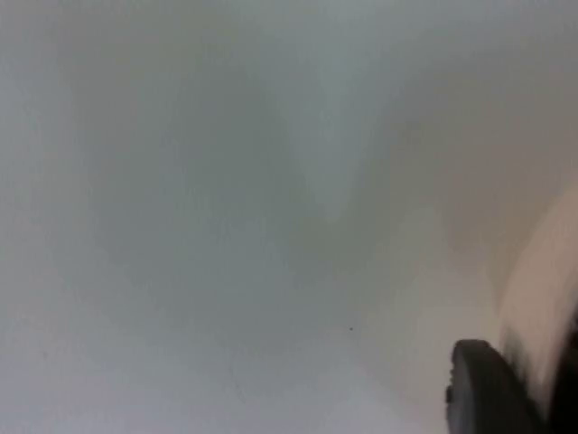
What depth would a depth sensor at the camera report for the surface at (219, 318) in m? Tell me briefly.

The surface at (219, 318) sits about 0.159 m away.

If I'm looking through this camera, how far away is the surface at (286, 156) in m? Tell me briefly.

About 0.155 m from the camera.

Tell me how far into the scene the surface at (334, 409) sits, measured from the camera. (Unit: m) Tell me briefly.

It's about 0.163 m away.

How far is the surface at (125, 247) from me, looking through this camera in m? Tell me briefly.

0.156 m from the camera.

distance from camera to the surface at (363, 351) in m? Tell me briefly.

Close to 0.162 m.

